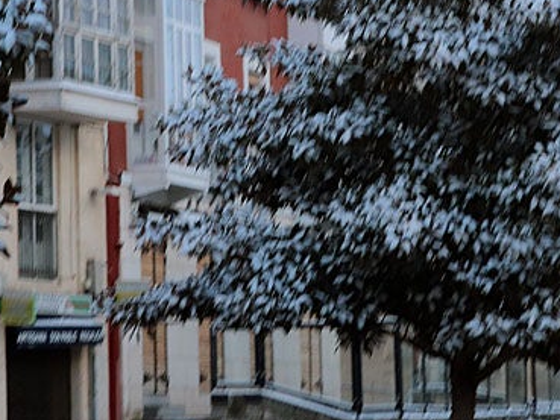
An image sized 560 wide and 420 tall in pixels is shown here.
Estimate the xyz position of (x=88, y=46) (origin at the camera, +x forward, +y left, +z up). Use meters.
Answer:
(35.70, 2.64, 2.26)

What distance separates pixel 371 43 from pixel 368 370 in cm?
2518

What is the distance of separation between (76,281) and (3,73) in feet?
79.1

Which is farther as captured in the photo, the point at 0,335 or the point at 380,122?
the point at 0,335

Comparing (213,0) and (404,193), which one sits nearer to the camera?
(404,193)

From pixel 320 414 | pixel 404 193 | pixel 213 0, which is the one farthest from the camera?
pixel 213 0

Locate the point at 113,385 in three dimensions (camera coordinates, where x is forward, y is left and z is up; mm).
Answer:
(38285, 2460, -2593)

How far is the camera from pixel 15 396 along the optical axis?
120 feet

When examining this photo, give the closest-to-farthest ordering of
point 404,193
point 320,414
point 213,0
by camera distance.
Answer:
1. point 404,193
2. point 320,414
3. point 213,0

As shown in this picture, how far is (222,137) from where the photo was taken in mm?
21565

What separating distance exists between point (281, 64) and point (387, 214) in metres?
2.38

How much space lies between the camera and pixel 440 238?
2028cm

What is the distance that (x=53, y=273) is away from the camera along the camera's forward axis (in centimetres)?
3677

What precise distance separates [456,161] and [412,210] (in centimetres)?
79

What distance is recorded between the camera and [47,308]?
35975 mm

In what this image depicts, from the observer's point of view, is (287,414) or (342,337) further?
(287,414)

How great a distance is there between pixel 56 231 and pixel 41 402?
2.50 meters

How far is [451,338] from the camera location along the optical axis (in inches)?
813

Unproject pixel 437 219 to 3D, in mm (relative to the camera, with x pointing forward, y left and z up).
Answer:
(20229, -1225, -70)

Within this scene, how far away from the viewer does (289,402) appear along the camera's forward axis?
35.1m

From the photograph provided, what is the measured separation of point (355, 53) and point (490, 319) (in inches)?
104

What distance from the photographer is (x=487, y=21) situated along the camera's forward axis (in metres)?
20.6

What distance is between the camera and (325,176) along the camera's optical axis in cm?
2133
